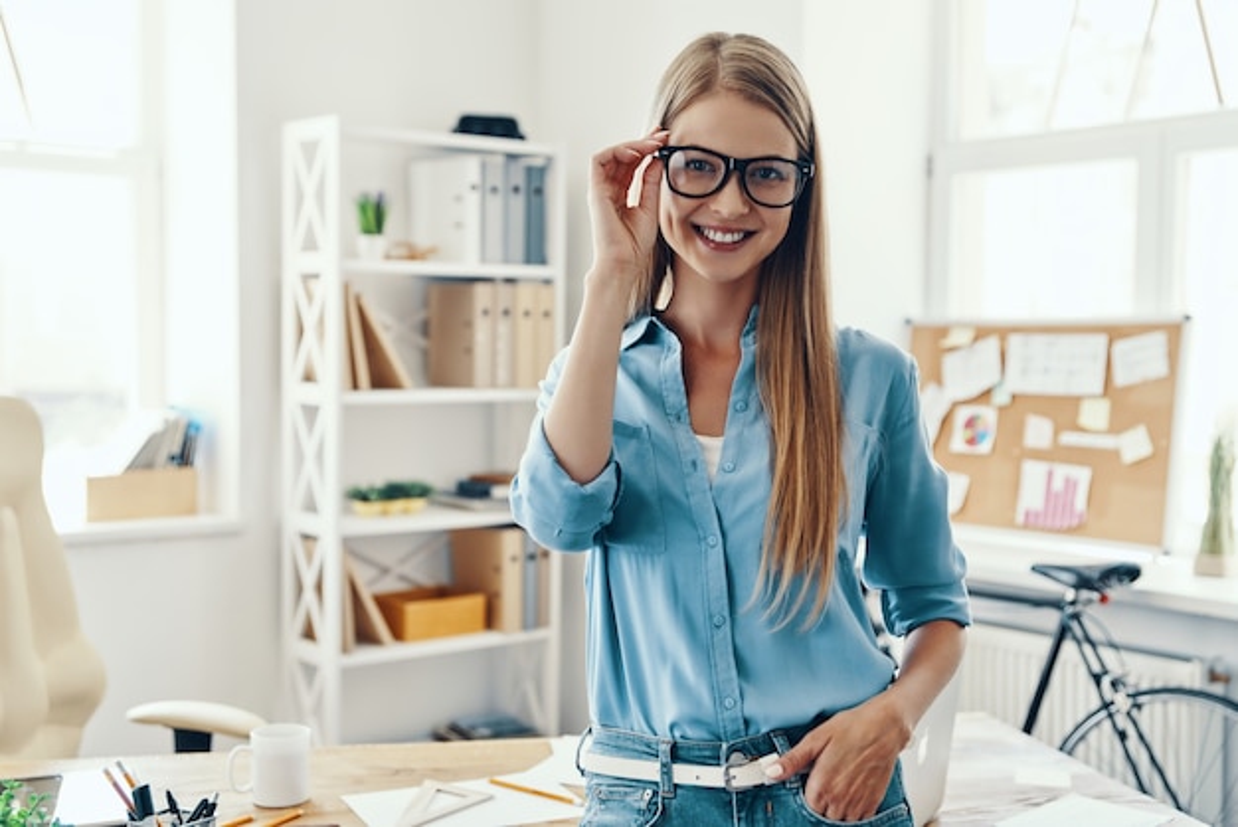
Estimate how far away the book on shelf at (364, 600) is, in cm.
371.9
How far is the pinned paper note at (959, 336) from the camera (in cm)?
368.6
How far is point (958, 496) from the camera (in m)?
3.637
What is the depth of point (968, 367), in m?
3.649
